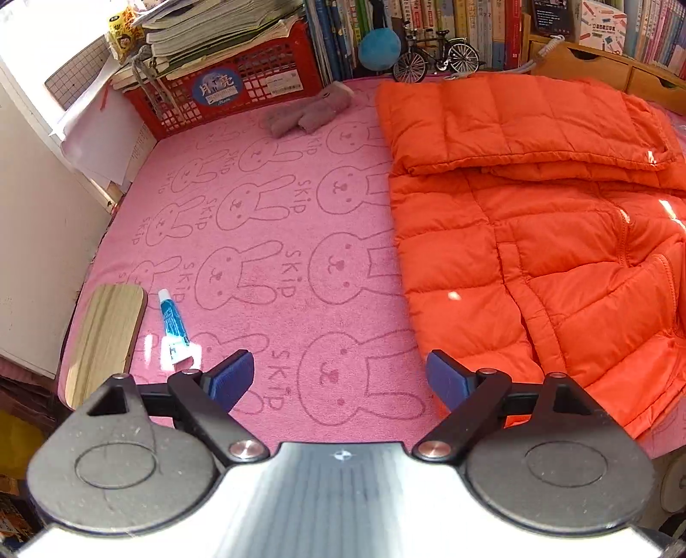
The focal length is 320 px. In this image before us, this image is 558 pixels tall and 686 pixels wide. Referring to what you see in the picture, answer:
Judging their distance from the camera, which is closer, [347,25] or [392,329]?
[392,329]

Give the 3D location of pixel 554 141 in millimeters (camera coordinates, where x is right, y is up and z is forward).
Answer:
(213, 137, 249)

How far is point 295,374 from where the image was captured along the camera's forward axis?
0.263m

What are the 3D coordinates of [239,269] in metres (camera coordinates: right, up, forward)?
(-0.108, 0.009, 0.328)

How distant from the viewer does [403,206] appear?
0.988 feet

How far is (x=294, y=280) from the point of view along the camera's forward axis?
0.307 metres

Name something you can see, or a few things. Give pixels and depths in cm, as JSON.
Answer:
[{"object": "toothpaste tube", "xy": [174, 326], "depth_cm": 30.5}, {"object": "wooden board", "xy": [107, 339], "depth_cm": 31.2}, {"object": "grey cloth", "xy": [307, 112], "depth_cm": 41.8}, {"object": "orange puffer jacket", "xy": [536, 206], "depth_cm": 26.6}, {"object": "pink rabbit-print mat", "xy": [257, 223], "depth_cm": 35.4}]

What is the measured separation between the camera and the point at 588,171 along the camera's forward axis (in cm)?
25.1

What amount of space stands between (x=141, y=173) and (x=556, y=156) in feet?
2.105

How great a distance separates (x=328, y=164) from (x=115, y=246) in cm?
34.6

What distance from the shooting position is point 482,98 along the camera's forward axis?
0.294 metres

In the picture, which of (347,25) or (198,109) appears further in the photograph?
(198,109)

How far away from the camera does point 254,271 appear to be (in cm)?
32.3

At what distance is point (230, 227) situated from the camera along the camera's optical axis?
361mm

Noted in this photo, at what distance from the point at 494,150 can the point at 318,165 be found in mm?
212

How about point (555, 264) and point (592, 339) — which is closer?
point (592, 339)

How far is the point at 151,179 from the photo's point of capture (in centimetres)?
47.0
